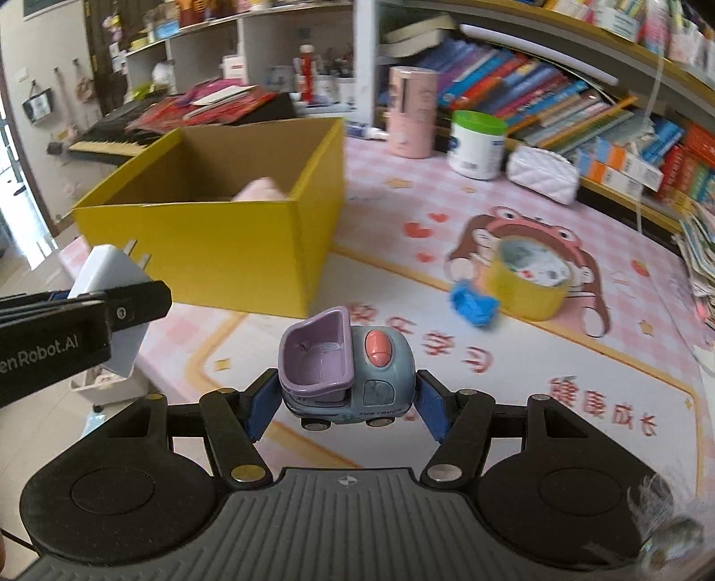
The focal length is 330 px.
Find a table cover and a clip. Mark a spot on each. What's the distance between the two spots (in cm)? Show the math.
Table cover: at (559, 358), depth ≈ 26.3 cm
Clip: at (474, 306), depth ≈ 28.2 cm
Difference across the image ≈ 9.8 cm
Depth difference = 28.2 − 26.3 = 1.9 cm
Straight-line distance = √(difference across the image² + depth difference²) = √(9.8² + 1.9²) = 10.0 cm
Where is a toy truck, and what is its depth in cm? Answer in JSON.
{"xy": [346, 364], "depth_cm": 11.4}
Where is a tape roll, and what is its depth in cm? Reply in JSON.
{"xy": [530, 279], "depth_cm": 28.6}
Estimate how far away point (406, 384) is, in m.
0.119
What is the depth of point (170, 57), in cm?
83.6
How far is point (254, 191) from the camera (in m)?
0.281
